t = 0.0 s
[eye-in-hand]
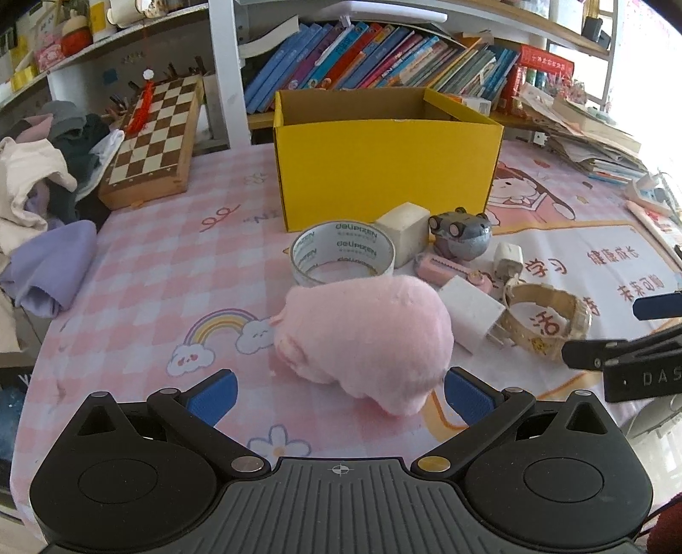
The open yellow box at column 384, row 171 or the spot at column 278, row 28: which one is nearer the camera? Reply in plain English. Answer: Of the spot at column 278, row 28 and the open yellow box at column 384, row 171, the one nearer the lens is the open yellow box at column 384, row 171.
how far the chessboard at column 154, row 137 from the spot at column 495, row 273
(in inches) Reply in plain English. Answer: A straight line from the chessboard at column 154, row 137 to the spot at column 495, row 273 would be 20.3 inches long.
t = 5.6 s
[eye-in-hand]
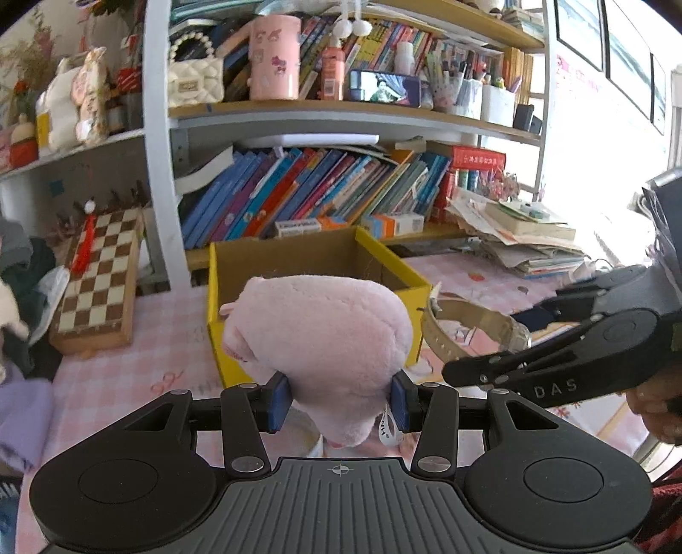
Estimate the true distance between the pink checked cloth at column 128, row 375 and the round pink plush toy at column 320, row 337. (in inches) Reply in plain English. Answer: Straight-line distance, the pink checked cloth at column 128, row 375 to the round pink plush toy at column 320, row 337: 14.4 inches.
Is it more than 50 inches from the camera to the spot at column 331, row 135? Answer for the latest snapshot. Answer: nope
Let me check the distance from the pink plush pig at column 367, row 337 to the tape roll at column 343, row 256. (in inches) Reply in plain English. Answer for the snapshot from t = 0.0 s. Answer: The Euclidean distance from the pink plush pig at column 367, row 337 to the tape roll at column 343, row 256 measures 5.7 inches.
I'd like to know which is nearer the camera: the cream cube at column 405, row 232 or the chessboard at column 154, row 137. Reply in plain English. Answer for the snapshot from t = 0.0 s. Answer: Comparing how far the cream cube at column 405, row 232 and the chessboard at column 154, row 137 are from the camera, the nearer is the cream cube.
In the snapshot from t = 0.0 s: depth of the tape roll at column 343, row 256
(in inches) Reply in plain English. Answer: Relative to the camera, the tape roll at column 343, row 256 sits at a depth of 11.7 inches.
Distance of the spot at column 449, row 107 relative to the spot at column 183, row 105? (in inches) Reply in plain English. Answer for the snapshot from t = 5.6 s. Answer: The estimated distance from the spot at column 449, row 107 to the spot at column 183, row 105 is 20.7 inches.
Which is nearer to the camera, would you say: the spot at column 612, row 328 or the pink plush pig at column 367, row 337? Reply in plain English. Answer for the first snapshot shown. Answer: Of the two, the spot at column 612, row 328 and the pink plush pig at column 367, row 337, the one nearest the camera is the pink plush pig at column 367, row 337.
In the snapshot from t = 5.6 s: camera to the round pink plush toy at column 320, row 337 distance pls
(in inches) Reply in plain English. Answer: Measured from the camera, the round pink plush toy at column 320, row 337 is 5.1 inches away.
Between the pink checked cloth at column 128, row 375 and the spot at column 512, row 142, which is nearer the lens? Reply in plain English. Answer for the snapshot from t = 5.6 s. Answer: Comparing how far the spot at column 512, row 142 and the pink checked cloth at column 128, row 375 are from the camera, the nearer is the pink checked cloth at column 128, row 375.
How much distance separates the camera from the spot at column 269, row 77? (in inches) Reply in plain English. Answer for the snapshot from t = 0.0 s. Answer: The range from the camera to the spot at column 269, row 77 is 20.3 inches.
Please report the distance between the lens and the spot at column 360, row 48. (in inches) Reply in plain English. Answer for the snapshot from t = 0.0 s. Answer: The estimated depth of the spot at column 360, row 48 from the camera is 19.7 inches.
